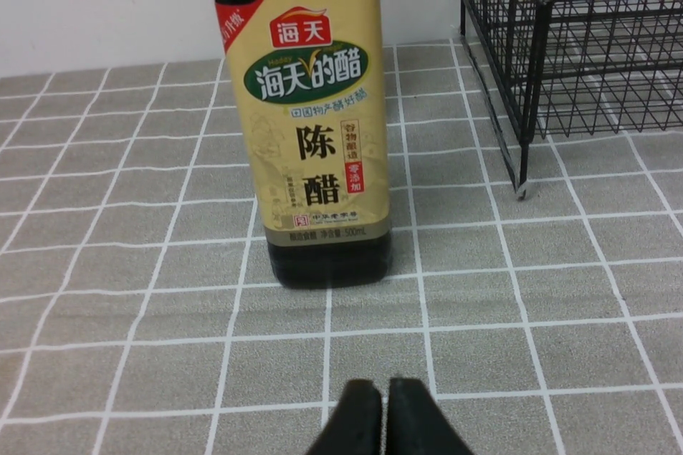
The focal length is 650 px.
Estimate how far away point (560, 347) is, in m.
0.30
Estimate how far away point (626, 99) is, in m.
0.46
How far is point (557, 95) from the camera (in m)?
0.47
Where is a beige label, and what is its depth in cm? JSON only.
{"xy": [304, 47], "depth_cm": 25.1}
